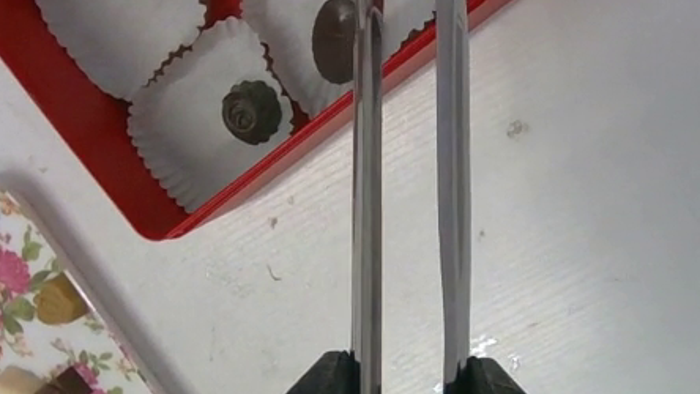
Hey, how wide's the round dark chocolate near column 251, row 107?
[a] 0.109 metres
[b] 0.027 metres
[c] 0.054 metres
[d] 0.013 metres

b

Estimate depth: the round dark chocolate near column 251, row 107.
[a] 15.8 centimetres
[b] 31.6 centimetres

b

